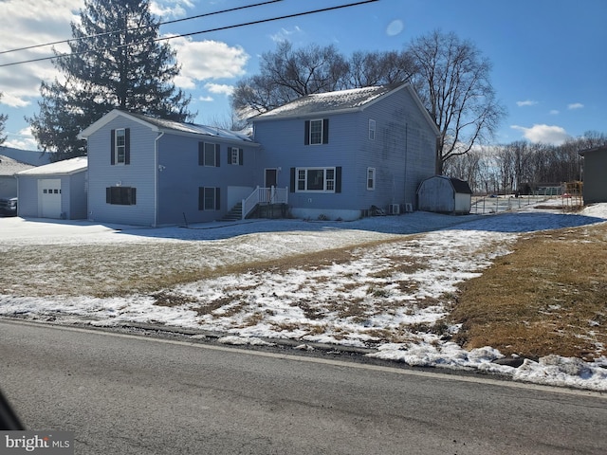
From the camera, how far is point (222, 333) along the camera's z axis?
6.59 meters

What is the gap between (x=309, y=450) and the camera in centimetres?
335

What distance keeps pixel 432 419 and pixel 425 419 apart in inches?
2.5

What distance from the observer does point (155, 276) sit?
35.4ft

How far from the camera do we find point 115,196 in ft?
86.2

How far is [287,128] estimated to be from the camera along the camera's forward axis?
1125 inches

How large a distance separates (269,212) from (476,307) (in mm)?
20703

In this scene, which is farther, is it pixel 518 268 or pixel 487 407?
pixel 518 268

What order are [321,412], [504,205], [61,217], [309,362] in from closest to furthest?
1. [321,412]
2. [309,362]
3. [61,217]
4. [504,205]

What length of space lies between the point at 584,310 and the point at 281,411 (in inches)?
204

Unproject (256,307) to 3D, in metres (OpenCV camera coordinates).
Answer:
(-0.80, 1.36, 7.94)

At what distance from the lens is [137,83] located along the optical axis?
46250 millimetres

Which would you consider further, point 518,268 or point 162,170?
point 162,170

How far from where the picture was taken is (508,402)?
4.23 metres

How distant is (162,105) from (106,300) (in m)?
42.7

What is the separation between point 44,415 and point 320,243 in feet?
43.2

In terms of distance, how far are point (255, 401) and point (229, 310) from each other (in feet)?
12.1

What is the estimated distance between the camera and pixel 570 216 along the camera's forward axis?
22.5 metres

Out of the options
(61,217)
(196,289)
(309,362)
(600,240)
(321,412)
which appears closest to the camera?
(321,412)

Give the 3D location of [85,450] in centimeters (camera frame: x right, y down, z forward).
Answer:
(-153, 157, 330)

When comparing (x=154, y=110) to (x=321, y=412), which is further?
(x=154, y=110)

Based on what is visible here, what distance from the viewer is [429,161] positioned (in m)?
34.6

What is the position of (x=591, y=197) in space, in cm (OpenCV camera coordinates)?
(1841, -191, 2994)
